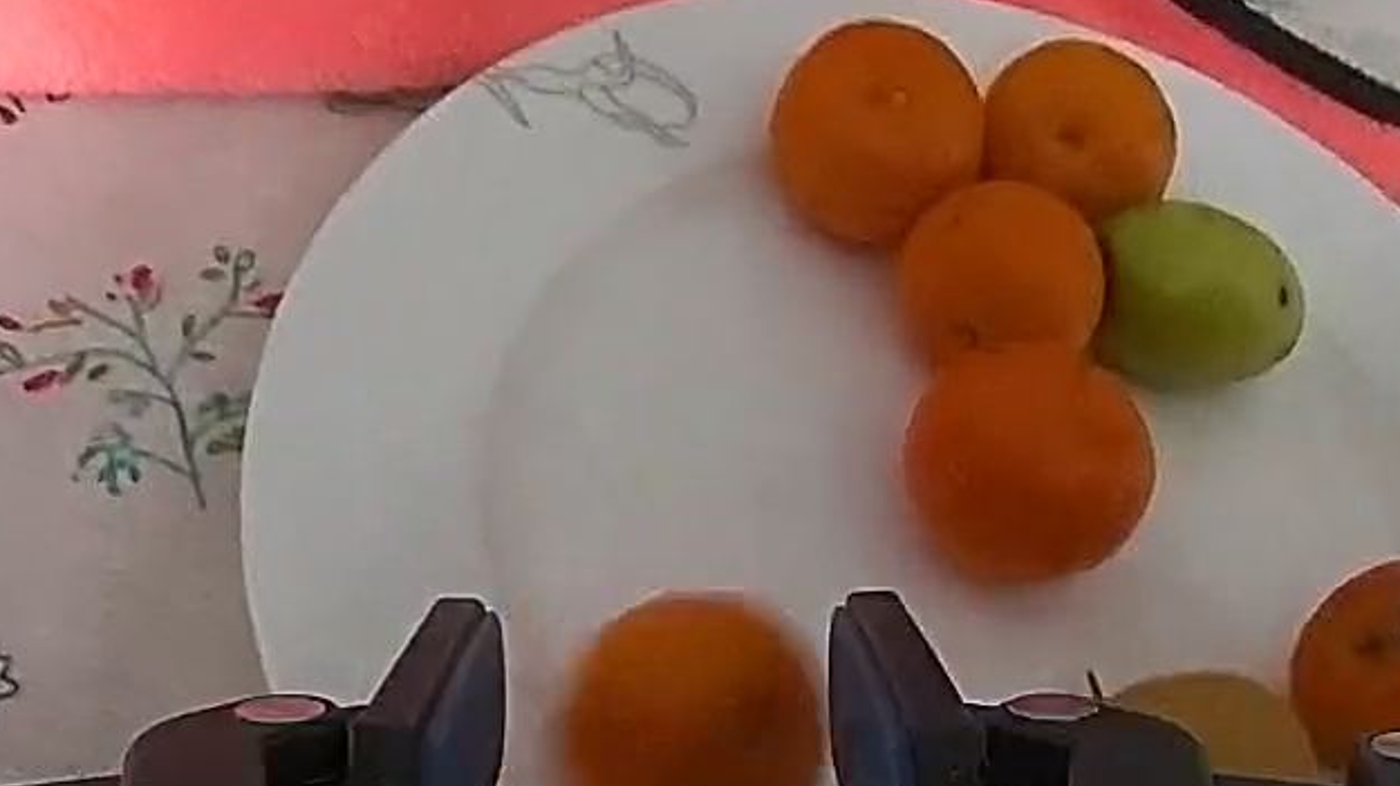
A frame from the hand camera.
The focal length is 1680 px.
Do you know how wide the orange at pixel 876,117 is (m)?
0.034 meters

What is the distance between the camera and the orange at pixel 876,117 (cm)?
24.6 centimeters

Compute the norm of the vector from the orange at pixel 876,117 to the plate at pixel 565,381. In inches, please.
2.4 inches

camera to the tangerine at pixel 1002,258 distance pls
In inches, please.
9.1 inches

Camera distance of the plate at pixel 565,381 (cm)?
23.1 centimeters

